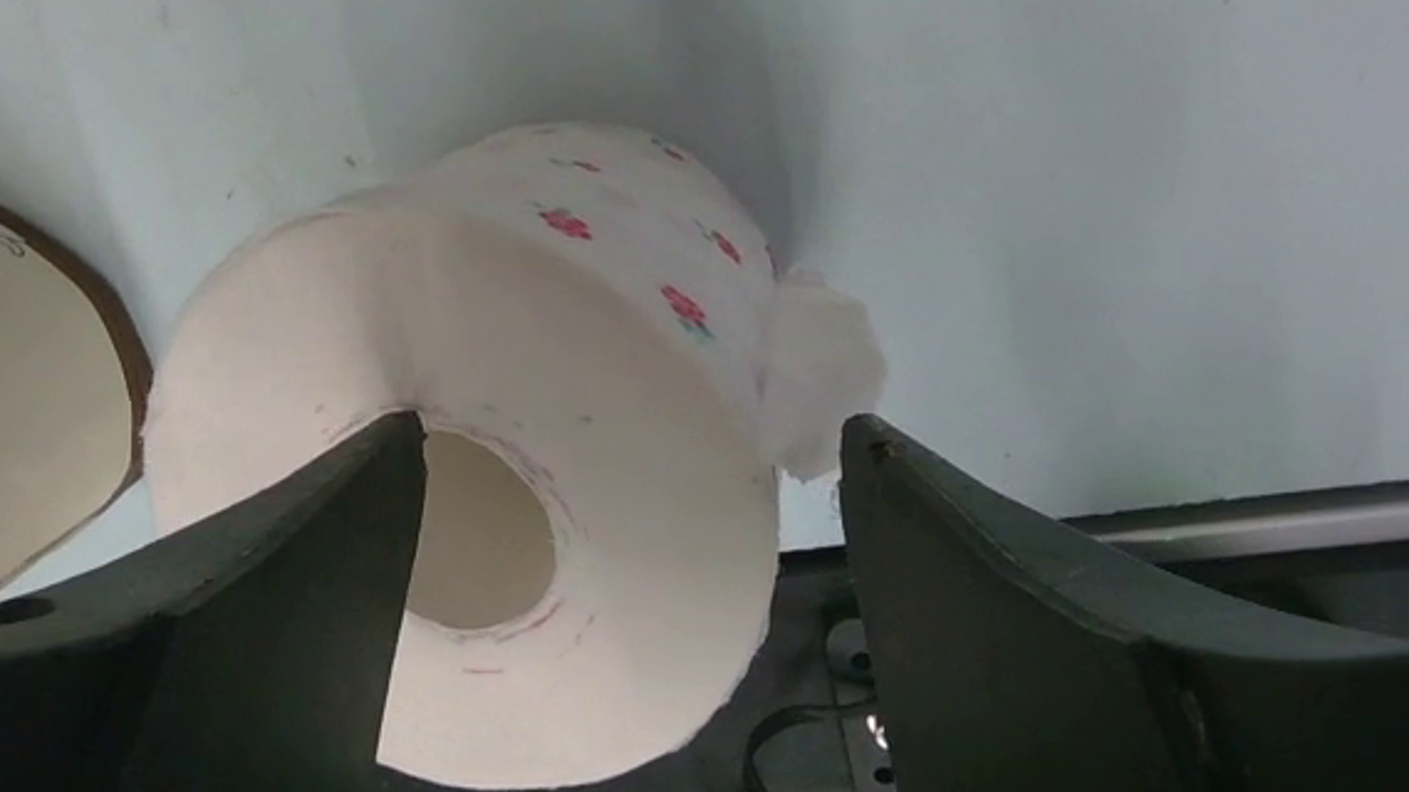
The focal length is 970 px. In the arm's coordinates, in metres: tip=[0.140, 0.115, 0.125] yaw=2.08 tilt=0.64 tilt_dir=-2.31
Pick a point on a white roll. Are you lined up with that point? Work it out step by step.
White roll: at (563, 295)
Spot straight below the gripper: (623, 439)
Gap right in the image ~ -0.008 m
Gap up in the image ~ 0.024 m
Image right, in the arm's axes = (cos(yaw), sin(yaw)) = (cos(2.08), sin(2.08)) = (-0.487, 0.873)
Image up, in the arm's axes = (-sin(yaw), cos(yaw)) = (-0.873, -0.487)
Move = gap right * image right + gap up * image up = -0.008 * (-0.487, 0.873) + 0.024 * (-0.873, -0.487) = (-0.017, -0.019) m
New position = tip + move = (0.140, 0.115) + (-0.017, -0.019) = (0.123, 0.096) m
Length of the move = sqrt((-0.017)**2 + (-0.019)**2) = 0.025 m
Lined up (within 0.02 m)? 0.025 >= 0.02, so no
